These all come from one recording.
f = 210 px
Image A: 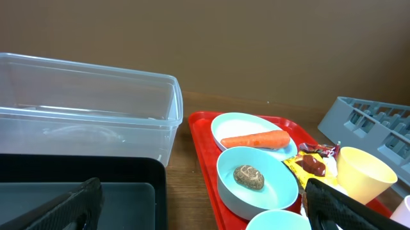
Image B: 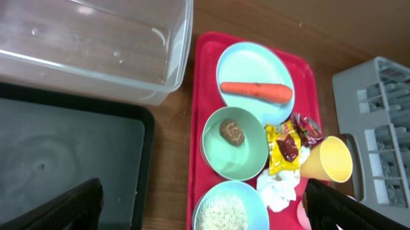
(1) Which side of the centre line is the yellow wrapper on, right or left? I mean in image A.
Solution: right
